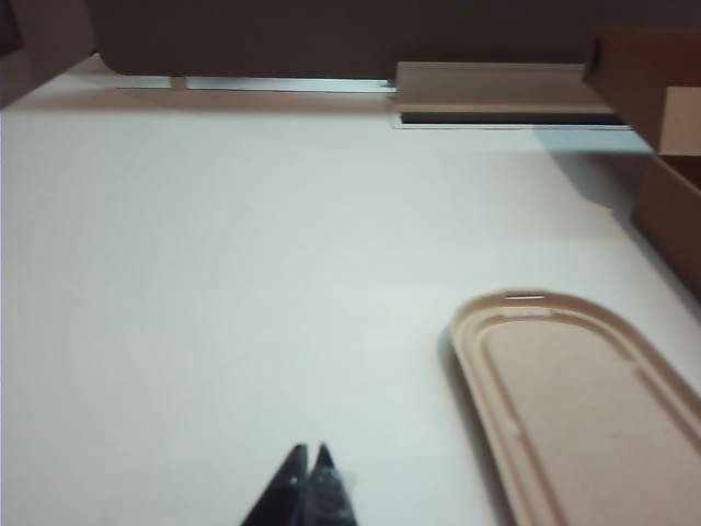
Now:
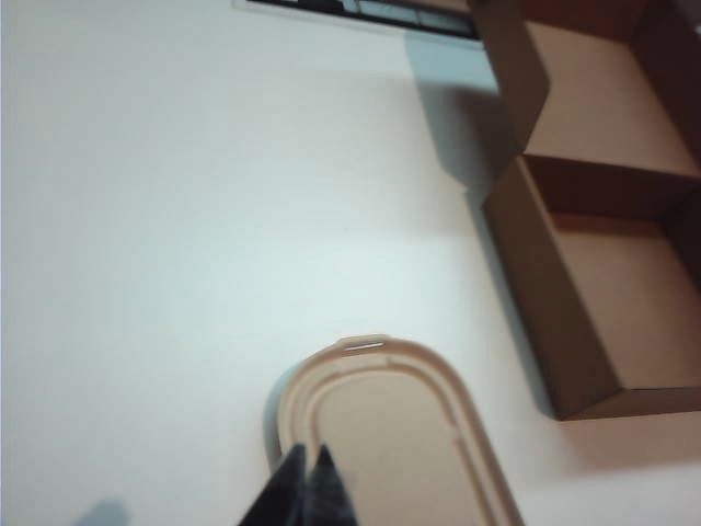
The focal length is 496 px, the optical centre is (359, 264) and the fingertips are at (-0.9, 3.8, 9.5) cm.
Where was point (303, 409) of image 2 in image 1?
[472, 337]
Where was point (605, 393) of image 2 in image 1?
out of view
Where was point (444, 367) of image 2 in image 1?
[611, 316]
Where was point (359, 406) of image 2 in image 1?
[527, 341]
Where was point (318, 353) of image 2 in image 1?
[479, 295]
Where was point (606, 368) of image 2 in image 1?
out of view
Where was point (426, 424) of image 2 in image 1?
[601, 358]
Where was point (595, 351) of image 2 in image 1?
out of view
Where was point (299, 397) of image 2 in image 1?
[467, 329]
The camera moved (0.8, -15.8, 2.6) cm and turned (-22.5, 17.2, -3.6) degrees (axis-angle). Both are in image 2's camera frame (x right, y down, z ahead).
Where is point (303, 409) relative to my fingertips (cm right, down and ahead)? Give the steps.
Match in image 1: (472, 337)
Lens distortion: small
With the camera's turn undone = (472, 337) rotated by (22.5, -17.2, 3.6) degrees = (321, 141)
Disparity in y = 141 − 409 = -268 px
Pixels from centre = 141 − 264 = -123 px
Depth = (focal length × move down − pixels from centre × move ahead) ÷ disparity = (496 × (-15.8) − (-123) × 2.6) ÷ (-268) = (-7836.8 − (-319.8)) ÷ (-268) = -7517 ÷ (-268) = 28.0 cm
Right of the camera = (x − centre x) × depth ÷ focal length = (303 − 359) × 28.0 ÷ 496 = -3.2 cm
Down from the camera = (y − centre y) × depth ÷ focal length = (409 − 264) × 28.0 ÷ 496 = 8.2 cm
Offset = (right, down, depth) − fingertips = (-3.2, 8.2, 28.0) − (-0.9, 3.8, 9.5) = (-2.3, 4.4, 18.5) cm
If I closed now, would that point be between the fingertips? no
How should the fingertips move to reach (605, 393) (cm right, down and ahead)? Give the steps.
Match in image 1: out of view, so can't triangulate
Estimated depth ≈ 29.4 cm
Right of the camera ≈ 14.4 cm
Down from the camera ≈ 7.6 cm
Offset = (right, down, depth) − fingertips = (14.4, 7.6, 29.4) − (-0.9, 3.8, 9.5) = (15.3, 3.8, 19.9) cm
If I closed now, would that point be between the fingertips? no
